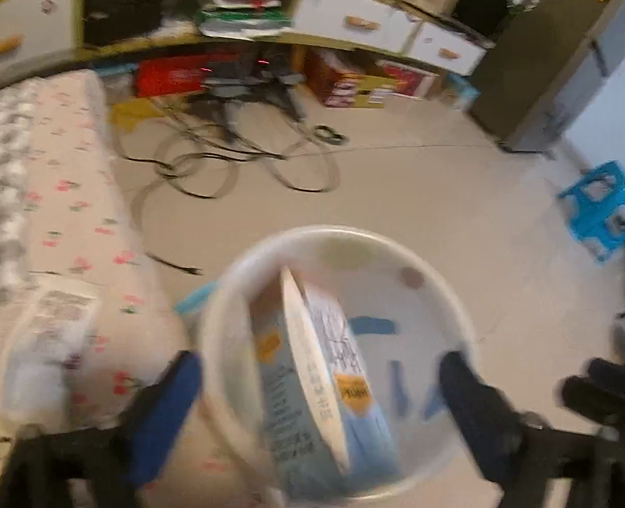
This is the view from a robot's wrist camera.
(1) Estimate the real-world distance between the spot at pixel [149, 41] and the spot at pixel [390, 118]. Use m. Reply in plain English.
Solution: Estimated: 0.820 m.
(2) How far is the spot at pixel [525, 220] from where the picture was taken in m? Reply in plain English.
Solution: Roughly 1.025 m.
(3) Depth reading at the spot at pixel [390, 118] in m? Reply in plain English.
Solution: About 1.037 m from the camera.
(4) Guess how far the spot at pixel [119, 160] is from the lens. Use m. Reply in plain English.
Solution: Maybe 0.573 m.
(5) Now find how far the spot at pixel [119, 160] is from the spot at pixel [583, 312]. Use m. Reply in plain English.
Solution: I'd say 1.550 m.
